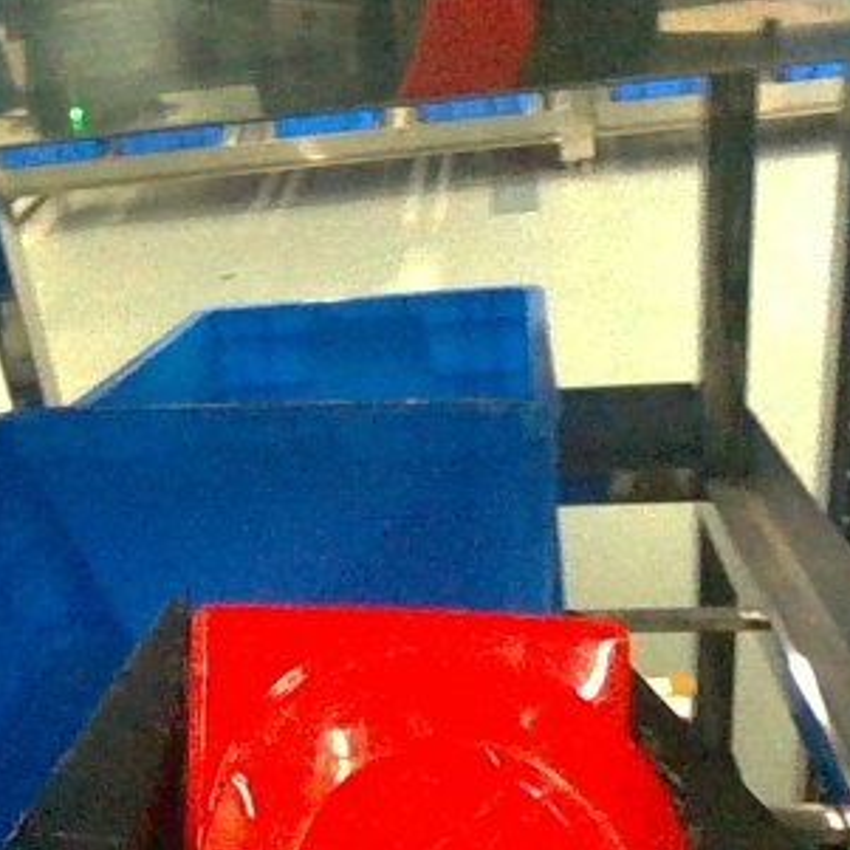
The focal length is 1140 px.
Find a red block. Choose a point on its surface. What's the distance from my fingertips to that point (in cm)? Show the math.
Where the fingertips would meet: at (371, 639), depth ≈ 10.1 cm
Red block: at (433, 834), depth ≈ 6.6 cm
Forward = object depth - fingertip depth = 6.6 - 10.1 = -3.5 cm
Right of the fingertips ≈ 0.0 cm
Down from the fingertips ≈ 0.3 cm
Distance = √(forward² + right² + down²) = √((-3.5)² + 0.0² + 0.3²) = 3.5 cm
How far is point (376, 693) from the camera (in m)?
0.072
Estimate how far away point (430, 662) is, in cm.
7.3
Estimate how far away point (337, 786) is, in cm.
6.8
